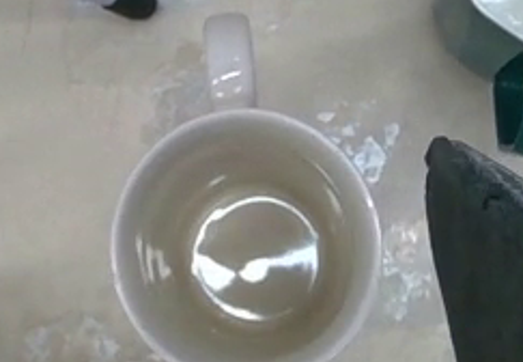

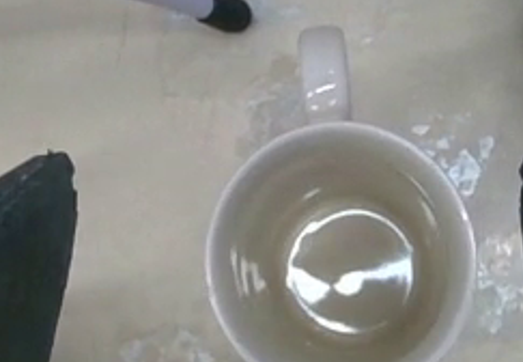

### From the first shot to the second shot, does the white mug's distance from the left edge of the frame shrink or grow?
grow

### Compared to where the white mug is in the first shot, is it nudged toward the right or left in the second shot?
right

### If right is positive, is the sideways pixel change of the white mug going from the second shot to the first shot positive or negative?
negative

